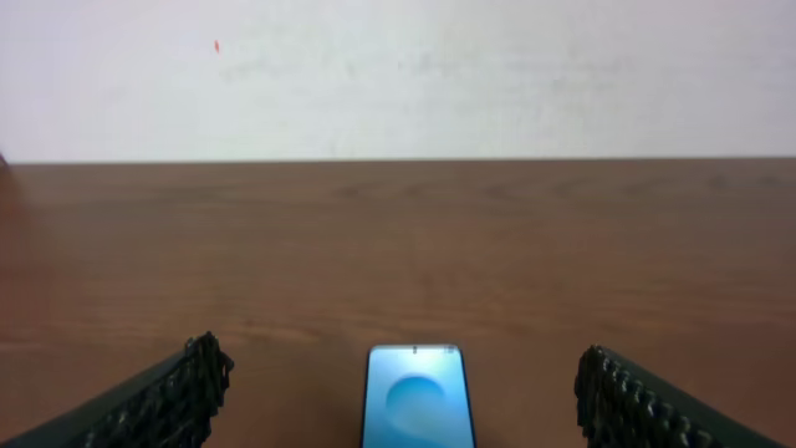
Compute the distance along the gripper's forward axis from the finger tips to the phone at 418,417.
118 mm from the fingertips.
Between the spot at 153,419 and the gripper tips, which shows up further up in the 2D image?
In the 2D image, the gripper tips appear further up.
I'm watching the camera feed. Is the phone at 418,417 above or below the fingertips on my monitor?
In the picture, the phone at 418,417 is below the fingertips.
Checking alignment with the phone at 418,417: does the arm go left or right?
Right, I think.
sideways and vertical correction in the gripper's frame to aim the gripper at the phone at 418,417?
Go 12 mm to the right and 167 mm down.
